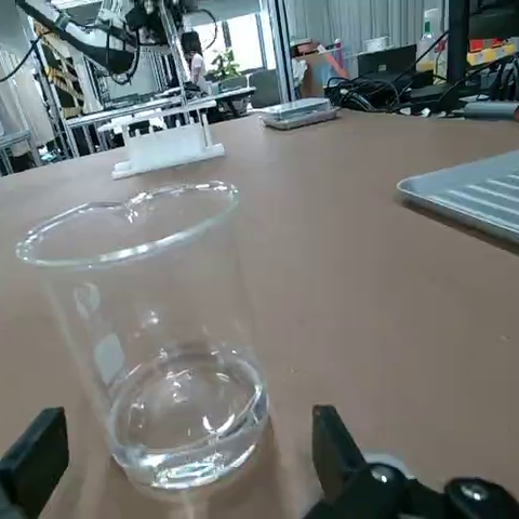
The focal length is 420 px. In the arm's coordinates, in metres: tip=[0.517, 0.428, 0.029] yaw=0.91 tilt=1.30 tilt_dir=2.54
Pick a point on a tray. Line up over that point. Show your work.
Tray: pixel (507, 195)
Where the gripper would land: (205, 450)
Error right in the image: about 0.245 m
Error up in the image: about 0.211 m
Image right, in the arm's axes = (cos(yaw), sin(yaw)) = (cos(0.91), sin(0.91)) = (0.614, 0.790)
Image up, in the arm's axes = (-sin(yaw), cos(yaw)) = (-0.790, 0.614)
Move = error right * image right + error up * image up = 0.245 * (0.614, 0.790) + 0.211 * (-0.790, 0.614) = (-0.016, 0.323) m
New position = tip + move = (0.517, 0.428) + (-0.016, 0.323) = (0.501, 0.751) m
Length of the move = sqrt((-0.016)^2 + 0.323^2) = 0.323 m
Lined up before the move (within 0.02 m)? 0.323 >= 0.02, so no
